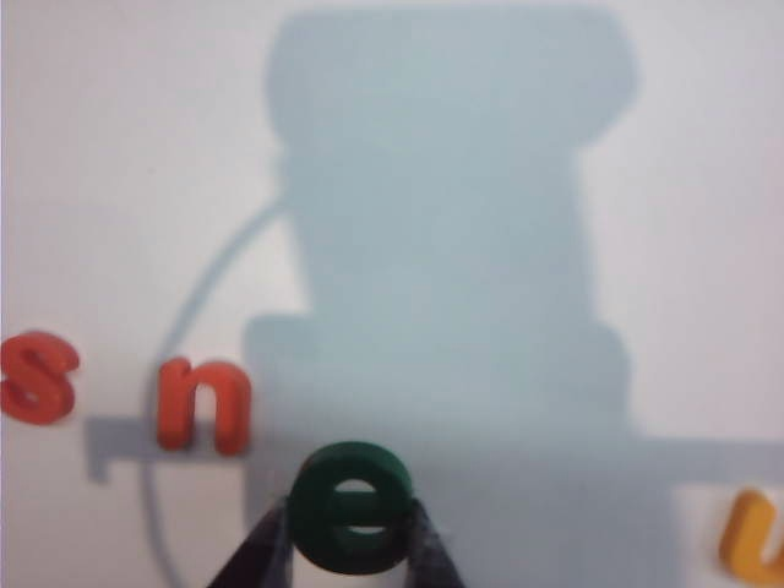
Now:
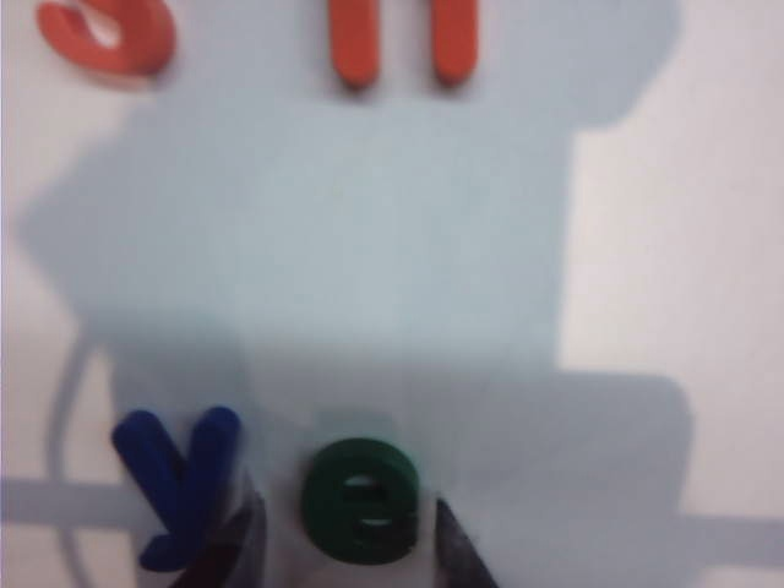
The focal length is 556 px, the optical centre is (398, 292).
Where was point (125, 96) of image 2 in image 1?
[35, 426]
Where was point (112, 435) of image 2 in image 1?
out of view
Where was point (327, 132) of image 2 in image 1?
[155, 463]
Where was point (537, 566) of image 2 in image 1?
out of view
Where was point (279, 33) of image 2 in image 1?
[131, 406]
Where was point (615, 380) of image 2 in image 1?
out of view
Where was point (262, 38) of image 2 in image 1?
[121, 407]
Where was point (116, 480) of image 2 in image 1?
out of view
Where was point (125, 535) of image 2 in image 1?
out of view
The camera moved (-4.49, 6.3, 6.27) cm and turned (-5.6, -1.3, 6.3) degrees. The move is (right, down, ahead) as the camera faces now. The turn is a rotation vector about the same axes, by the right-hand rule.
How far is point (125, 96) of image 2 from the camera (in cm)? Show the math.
In image 1: (35, 426)
Lens distortion: small
Without the rotation = (35, 426) rotated by (5.6, 1.3, -6.3) degrees = (74, 405)
Disparity in y = 405 - 96 = 309 px
Pixels from centre = 405 - 292 = 113 px
Depth = (focal length × move down - pixels from centre × move ahead) / disparity = (556 × 6.3 - 113 × 6.27) / 309 = (3502.8 - 708.51) / 309 = 2794.29 / 309 = 9.0 cm
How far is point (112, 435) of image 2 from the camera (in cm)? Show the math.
In image 1: out of view, so can't triangulate
Depth by eye ≈ 10.3 cm
